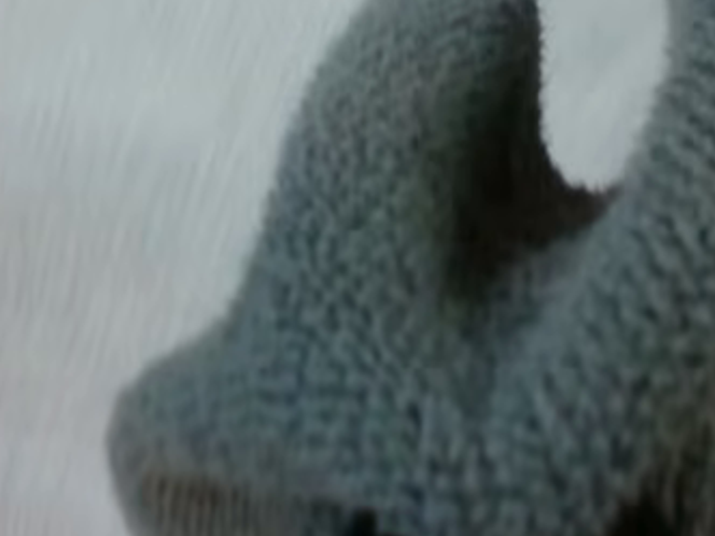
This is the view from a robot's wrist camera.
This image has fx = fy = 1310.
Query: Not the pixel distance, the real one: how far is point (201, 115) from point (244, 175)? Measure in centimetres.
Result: That's roughly 2.8 cm.
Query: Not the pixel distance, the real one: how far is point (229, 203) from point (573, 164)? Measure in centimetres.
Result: That's roughly 12.3 cm.
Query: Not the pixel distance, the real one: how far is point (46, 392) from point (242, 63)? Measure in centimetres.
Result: That's roughly 14.0 cm.
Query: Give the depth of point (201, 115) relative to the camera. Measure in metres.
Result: The depth is 0.464 m.
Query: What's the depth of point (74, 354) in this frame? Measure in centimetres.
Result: 48.2 cm.
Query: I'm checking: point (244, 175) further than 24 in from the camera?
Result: no
